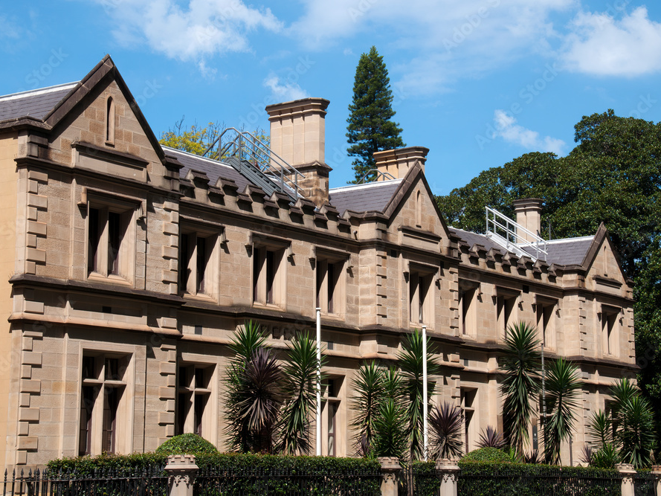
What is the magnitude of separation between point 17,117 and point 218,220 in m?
6.60

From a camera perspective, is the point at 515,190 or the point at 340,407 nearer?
the point at 340,407

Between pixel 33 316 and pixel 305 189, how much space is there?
14.6 m

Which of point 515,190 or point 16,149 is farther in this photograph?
point 515,190

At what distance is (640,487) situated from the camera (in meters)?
32.0

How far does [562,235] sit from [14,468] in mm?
40801

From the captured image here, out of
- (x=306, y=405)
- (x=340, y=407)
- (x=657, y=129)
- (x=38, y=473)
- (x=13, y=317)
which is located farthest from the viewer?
(x=657, y=129)

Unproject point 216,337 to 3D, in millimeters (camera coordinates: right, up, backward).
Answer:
(-3067, -2426, -27580)

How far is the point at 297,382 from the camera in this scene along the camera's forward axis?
2637 centimetres

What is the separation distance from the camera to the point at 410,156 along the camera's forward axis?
133 feet

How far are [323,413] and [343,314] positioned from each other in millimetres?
3141

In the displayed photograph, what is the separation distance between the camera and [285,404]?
87.7 ft

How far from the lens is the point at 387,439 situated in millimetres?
27402

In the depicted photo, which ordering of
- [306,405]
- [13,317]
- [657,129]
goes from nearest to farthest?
[13,317]
[306,405]
[657,129]

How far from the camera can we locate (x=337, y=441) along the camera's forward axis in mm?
31507

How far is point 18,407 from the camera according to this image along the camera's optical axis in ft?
70.6

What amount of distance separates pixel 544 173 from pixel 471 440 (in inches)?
1075

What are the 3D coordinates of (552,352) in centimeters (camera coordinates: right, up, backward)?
(915, -432, -4234)

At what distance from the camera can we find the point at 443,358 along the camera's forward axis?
3497 centimetres

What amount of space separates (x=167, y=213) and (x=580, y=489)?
14672mm

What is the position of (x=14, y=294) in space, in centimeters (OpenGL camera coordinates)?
(-683, -101, -2205)

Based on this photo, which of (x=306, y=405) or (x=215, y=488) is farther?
(x=306, y=405)

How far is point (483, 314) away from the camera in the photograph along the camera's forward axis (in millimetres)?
39252
